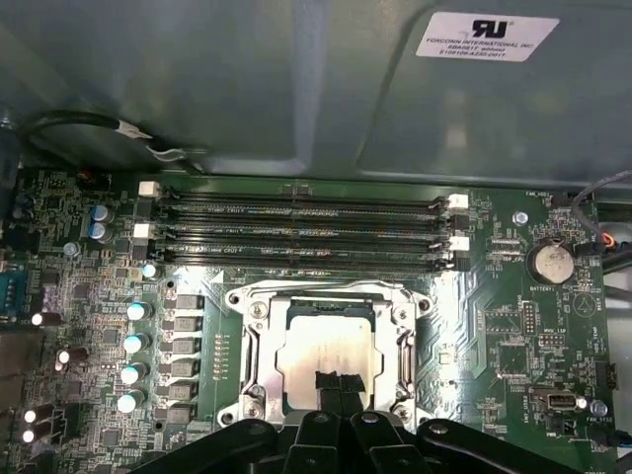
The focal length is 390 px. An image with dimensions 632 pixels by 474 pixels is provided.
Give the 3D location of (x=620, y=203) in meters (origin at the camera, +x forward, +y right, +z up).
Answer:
(0.227, 0.179, 0.022)

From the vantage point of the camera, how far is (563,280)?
0.20 m

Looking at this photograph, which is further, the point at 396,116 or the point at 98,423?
the point at 98,423

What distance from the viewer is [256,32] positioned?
0.332 feet

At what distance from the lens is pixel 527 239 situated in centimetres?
20.6

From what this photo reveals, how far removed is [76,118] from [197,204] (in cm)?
6.8

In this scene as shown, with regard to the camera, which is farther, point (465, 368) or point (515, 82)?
point (465, 368)

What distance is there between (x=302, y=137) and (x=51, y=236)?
0.14 meters

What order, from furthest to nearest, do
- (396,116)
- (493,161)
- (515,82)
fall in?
(493,161), (396,116), (515,82)

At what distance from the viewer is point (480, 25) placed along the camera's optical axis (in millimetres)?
94

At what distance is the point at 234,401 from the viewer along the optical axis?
187mm

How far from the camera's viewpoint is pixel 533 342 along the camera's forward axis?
19.8 centimetres

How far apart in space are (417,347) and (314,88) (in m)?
0.13

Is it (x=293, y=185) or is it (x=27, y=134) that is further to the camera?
(x=293, y=185)

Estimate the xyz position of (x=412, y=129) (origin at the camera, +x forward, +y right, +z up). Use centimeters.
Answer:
(15.2, 3.7, 4.4)

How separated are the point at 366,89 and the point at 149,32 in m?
0.07

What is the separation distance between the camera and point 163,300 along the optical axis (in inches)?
7.63

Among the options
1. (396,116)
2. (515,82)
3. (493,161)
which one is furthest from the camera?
(493,161)

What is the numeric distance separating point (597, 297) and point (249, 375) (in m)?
0.18

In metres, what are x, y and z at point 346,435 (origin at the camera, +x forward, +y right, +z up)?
(0.114, 0.009, -0.057)

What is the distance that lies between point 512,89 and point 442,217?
0.08 m

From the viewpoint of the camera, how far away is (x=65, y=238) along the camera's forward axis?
0.645 feet

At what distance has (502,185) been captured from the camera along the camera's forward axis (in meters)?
0.21
